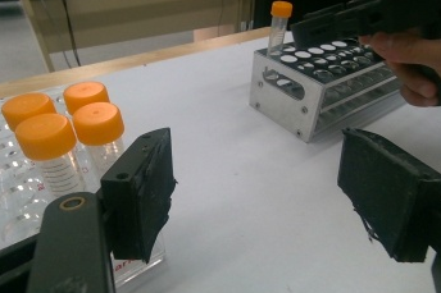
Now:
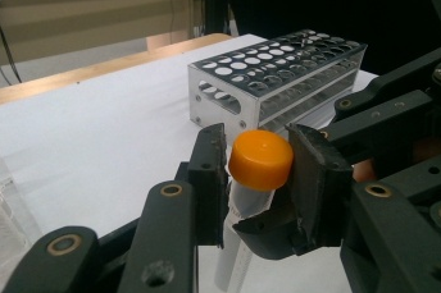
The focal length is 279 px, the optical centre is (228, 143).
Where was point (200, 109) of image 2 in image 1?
[261, 94]
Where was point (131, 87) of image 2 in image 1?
[192, 72]
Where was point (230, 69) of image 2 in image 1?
[295, 57]
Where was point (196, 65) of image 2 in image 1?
[262, 53]
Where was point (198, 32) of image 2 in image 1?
[244, 27]
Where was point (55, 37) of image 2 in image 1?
[113, 26]
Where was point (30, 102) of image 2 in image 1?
[105, 80]
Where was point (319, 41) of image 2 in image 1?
hidden
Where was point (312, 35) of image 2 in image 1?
hidden
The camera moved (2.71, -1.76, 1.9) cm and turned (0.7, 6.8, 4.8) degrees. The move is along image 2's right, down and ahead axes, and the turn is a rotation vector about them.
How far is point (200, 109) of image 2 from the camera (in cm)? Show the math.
In image 1: (261, 94)
Lens distortion: small
Without the rotation = (261, 94) rotated by (-0.7, -6.8, -4.8) degrees = (224, 97)
Shift in x = 224 - 200 = 24 px
Pixels from centre = 224 - 228 = -4 px
Depth = (focal length * move right - pixels from centre * move ahead) / shift = (279 * 2.71 - (-4) * 1.9) / 24 = (756.09 - (-7.6)) / 24 = 763.69 / 24 = 31.8 cm
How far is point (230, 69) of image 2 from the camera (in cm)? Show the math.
In image 1: (295, 57)
Lens distortion: small
Without the rotation = (295, 57) rotated by (-0.7, -6.8, -4.8) degrees = (254, 59)
Shift in x = 254 - 230 = 24 px
Pixels from centre = 254 - 228 = 26 px
Depth = (focal length * move right - pixels from centre * move ahead) / shift = (279 * 2.71 - 26 * 1.9) / 24 = (756.09 - 49.4) / 24 = 706.69 / 24 = 29.4 cm
